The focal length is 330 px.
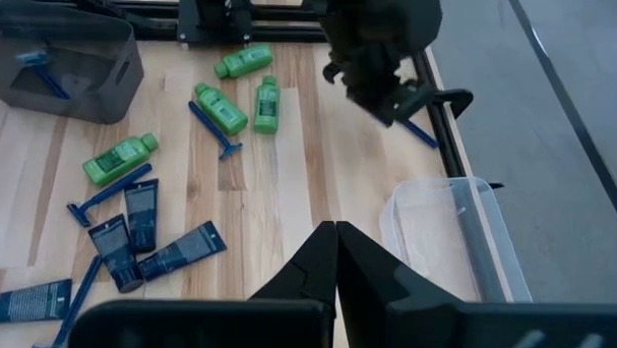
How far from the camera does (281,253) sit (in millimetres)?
450

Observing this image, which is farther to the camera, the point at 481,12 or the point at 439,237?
the point at 481,12

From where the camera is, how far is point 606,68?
2.12 meters

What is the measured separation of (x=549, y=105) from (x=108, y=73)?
220.9 cm

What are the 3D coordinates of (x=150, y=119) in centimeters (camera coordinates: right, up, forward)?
(-24.4, 8.4, 50.8)

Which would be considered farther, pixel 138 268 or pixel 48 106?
pixel 48 106

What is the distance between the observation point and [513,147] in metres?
1.73

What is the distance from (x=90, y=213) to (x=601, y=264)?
6.440 feet

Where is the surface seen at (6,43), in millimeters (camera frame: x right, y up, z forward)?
(-448, 194, 483)

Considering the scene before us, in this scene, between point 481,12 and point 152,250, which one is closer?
point 152,250

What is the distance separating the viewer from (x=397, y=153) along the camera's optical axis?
544 mm

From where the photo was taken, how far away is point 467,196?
477 mm

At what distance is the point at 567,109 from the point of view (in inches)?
75.29

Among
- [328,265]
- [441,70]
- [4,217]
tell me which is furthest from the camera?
[441,70]

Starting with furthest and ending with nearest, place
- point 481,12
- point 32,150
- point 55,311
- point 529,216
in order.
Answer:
point 481,12, point 529,216, point 32,150, point 55,311

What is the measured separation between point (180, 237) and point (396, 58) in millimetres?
361

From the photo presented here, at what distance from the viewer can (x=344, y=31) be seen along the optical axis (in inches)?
14.83

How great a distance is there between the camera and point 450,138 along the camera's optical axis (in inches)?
21.77

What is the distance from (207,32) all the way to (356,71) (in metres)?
0.30

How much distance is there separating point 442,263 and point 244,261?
280mm

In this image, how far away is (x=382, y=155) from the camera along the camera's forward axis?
53.8cm

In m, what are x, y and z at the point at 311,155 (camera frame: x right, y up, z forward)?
(0.005, 0.029, 0.521)

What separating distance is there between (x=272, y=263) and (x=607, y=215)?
1.92 metres
